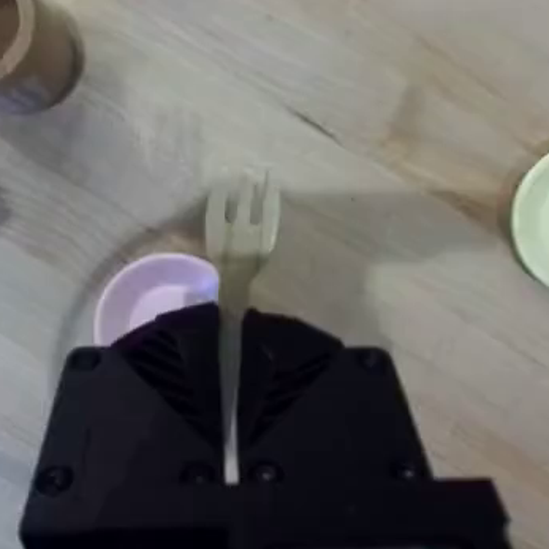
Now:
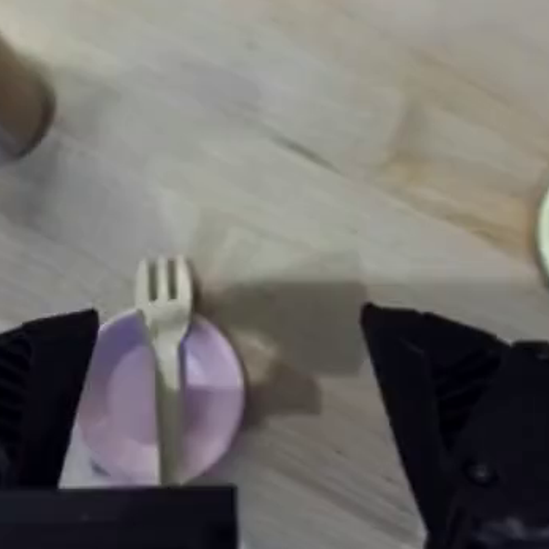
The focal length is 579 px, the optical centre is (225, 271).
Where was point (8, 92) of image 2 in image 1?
[48, 53]
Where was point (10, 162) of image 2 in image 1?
[40, 111]
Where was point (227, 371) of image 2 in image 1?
hidden
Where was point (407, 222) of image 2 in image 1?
[398, 194]
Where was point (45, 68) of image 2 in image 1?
[73, 24]
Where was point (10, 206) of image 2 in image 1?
[39, 153]
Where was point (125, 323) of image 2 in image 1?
[151, 266]
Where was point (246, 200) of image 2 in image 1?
[257, 163]
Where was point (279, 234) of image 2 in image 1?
[284, 197]
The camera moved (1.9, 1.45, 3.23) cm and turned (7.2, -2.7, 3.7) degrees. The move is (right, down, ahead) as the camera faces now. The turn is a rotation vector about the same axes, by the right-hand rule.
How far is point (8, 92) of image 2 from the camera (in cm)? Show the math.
Match in image 1: (48, 53)
Lens distortion: small
Corrected for the turn = (48, 53) rotated by (-7.2, 2.7, -3.7) degrees = (73, 145)
Shift in x = 73 - 8 = 65 px
Pixels from centre = 73 - 225 = -152 px
Depth = (focal length * move right - pixels from centre * move ahead) / shift = (579 * 1.9 - (-152) * 3.23) / 65 = (1100.1 - (-490.96)) / 65 = 1591.06 / 65 = 24.5 cm
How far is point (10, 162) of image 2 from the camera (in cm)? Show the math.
Match in image 1: (40, 111)
Lens distortion: small
Corrected for the turn = (40, 111) rotated by (-7.2, 2.7, -3.7) degrees = (67, 199)
Shift in x = 67 - 10 = 57 px
Pixels from centre = 67 - 225 = -158 px
Depth = (focal length * move right - pixels from centre * move ahead) / shift = (579 * 1.9 - (-158) * 3.23) / 57 = (1100.1 - (-510.34)) / 57 = 1610.44 / 57 = 28.3 cm
